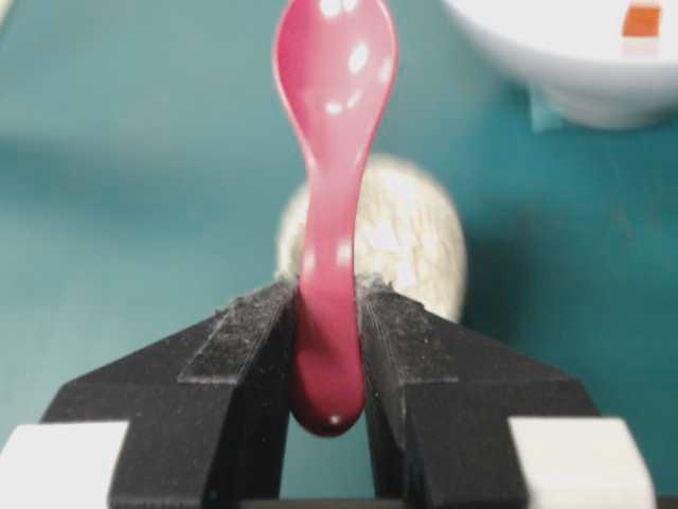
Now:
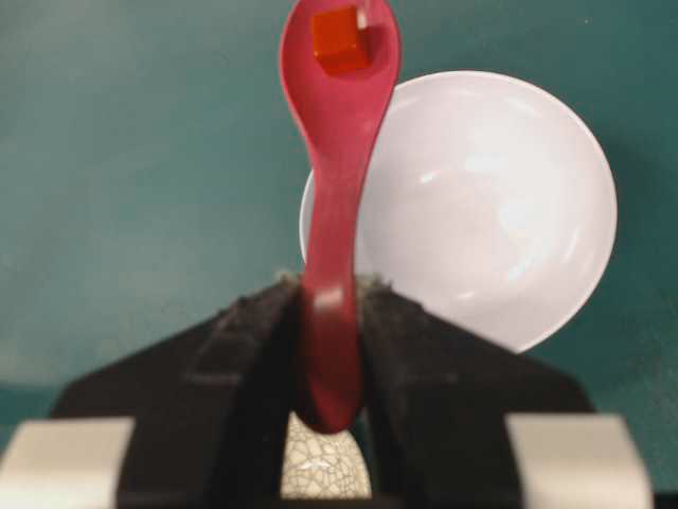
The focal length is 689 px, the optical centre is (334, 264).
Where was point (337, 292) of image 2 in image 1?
moved
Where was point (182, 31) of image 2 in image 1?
out of view
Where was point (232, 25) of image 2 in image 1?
out of view
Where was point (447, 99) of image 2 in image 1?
out of view
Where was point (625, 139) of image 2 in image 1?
out of view
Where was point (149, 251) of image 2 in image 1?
[216, 27]
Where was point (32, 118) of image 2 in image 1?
out of view
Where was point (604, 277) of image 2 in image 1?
out of view
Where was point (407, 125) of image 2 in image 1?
out of view
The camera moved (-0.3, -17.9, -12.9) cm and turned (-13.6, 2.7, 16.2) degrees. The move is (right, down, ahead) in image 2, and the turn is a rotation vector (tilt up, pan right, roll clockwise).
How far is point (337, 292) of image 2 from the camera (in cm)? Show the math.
Same point in image 1: it moved, so can't triangulate
Depth by eye ≈ 15.8 cm
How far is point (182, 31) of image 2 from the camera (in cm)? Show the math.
Same point in image 1: out of view, so can't triangulate
Depth by eye ≈ 51.4 cm
